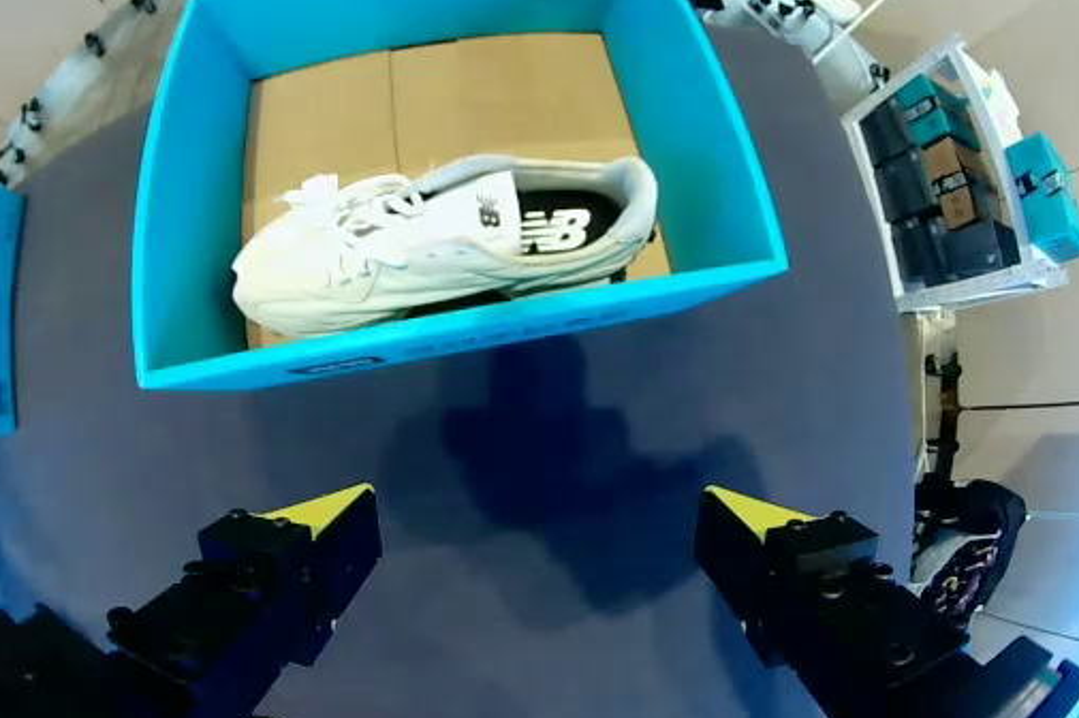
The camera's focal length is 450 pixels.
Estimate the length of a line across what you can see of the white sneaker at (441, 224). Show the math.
Actual size ≈ 7.5 cm
Opposite edges: (432, 170), (455, 297)
Size in pixels = √((455 - 432)² + (297 - 170)²) = 129 px
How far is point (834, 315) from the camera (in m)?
0.398
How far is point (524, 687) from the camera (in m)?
0.308
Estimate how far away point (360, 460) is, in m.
0.314
